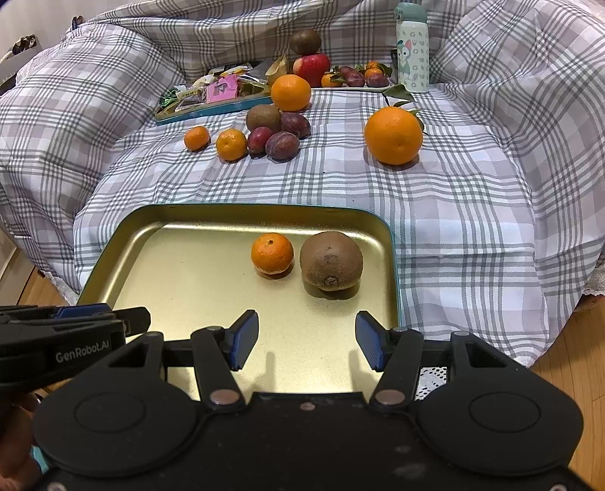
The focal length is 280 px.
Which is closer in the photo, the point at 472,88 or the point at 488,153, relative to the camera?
the point at 488,153

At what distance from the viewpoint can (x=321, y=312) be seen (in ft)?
0.806

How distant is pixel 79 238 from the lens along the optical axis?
1.141ft

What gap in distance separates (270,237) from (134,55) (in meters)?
0.628

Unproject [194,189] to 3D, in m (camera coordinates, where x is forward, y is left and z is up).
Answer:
(0.347, 0.153, 0.079)

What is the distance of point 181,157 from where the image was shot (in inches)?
16.10

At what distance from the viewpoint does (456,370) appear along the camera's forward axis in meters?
0.064

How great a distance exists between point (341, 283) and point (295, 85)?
0.354m

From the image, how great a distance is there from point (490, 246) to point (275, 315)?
0.225 metres

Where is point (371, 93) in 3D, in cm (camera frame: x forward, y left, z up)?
(47.0, -11.7, 29.5)

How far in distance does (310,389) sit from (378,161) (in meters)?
0.266

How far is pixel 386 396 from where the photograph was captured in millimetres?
56

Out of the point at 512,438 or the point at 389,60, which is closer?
the point at 512,438

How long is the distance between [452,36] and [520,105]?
10.14 inches

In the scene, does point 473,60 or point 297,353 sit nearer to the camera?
point 297,353

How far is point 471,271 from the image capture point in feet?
0.853

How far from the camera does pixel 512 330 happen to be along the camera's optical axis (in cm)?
22.8

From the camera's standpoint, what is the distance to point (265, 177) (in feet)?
1.110

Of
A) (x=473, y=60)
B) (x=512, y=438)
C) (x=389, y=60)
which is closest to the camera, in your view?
(x=512, y=438)

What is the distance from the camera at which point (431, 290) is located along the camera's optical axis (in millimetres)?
269

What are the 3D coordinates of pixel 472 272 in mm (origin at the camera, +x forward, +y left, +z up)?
(260, -170, -26)

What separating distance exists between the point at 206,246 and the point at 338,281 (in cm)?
15.7

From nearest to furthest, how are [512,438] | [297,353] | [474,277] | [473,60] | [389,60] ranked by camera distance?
1. [512,438]
2. [297,353]
3. [474,277]
4. [473,60]
5. [389,60]
